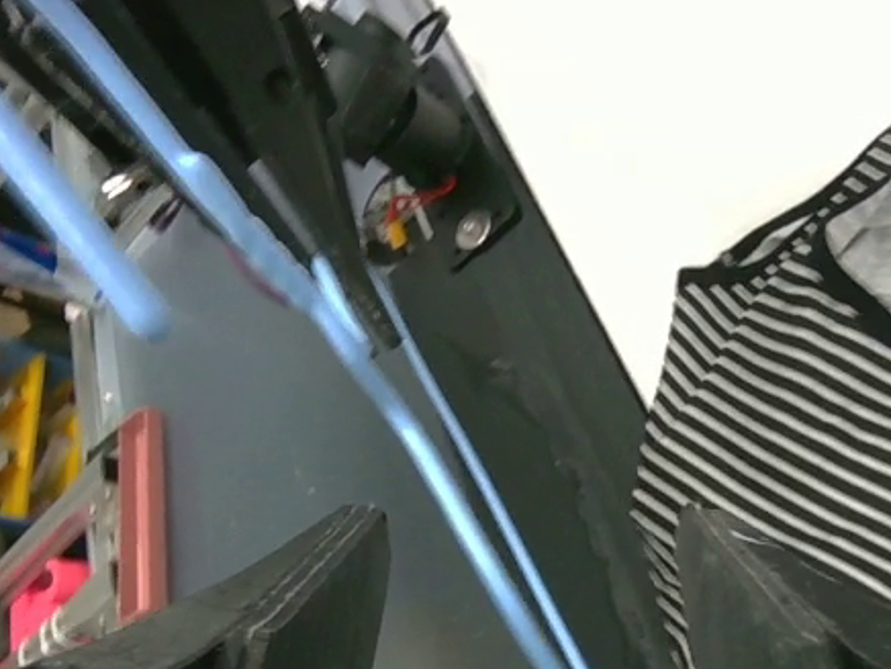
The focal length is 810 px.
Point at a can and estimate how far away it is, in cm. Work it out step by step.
Pixel: (11, 258)
Endpoints: (25, 286), (40, 239)
Span in the image = √((40 - 25)² + (286 - 239)²) = 49 px
Actual span ≈ 5.3 cm
Depth = focal length × actual span / span in the image = 810 × 5.3 / 49 = 87.6 cm
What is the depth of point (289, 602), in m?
0.100
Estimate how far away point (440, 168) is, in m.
0.594
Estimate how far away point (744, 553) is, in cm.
11.7
